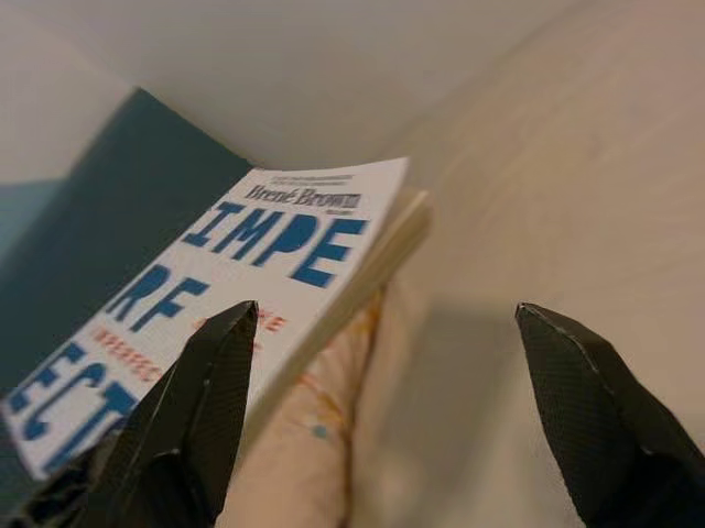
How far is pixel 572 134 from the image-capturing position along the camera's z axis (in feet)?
1.738

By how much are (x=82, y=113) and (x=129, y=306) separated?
86.8 cm

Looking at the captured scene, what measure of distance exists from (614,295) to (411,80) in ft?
2.056

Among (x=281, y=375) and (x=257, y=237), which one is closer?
(x=281, y=375)

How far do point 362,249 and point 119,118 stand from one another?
915 mm

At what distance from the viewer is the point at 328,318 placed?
194 millimetres

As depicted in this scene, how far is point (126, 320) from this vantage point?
24.0cm

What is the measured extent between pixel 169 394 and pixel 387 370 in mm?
581

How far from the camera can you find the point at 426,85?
0.880 metres

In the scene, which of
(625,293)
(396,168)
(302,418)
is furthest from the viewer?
(302,418)

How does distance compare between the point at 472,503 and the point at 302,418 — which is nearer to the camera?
the point at 472,503

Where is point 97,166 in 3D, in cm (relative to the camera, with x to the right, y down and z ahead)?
(-48.6, -18.4, 86.3)

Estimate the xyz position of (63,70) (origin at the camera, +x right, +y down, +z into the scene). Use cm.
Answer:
(-59.0, -39.4, 92.4)

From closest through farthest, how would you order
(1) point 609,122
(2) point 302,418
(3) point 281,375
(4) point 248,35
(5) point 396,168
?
(3) point 281,375 < (5) point 396,168 < (1) point 609,122 < (2) point 302,418 < (4) point 248,35

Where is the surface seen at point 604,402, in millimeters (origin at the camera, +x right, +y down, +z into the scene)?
(43, 24, 76)

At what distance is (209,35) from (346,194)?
0.787 meters

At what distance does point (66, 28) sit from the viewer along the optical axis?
896mm

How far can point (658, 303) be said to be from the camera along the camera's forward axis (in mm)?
360

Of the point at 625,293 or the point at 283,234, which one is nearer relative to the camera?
the point at 283,234

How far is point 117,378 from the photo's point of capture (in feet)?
0.664

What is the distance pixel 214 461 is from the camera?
0.077m

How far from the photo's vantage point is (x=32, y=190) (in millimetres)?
841
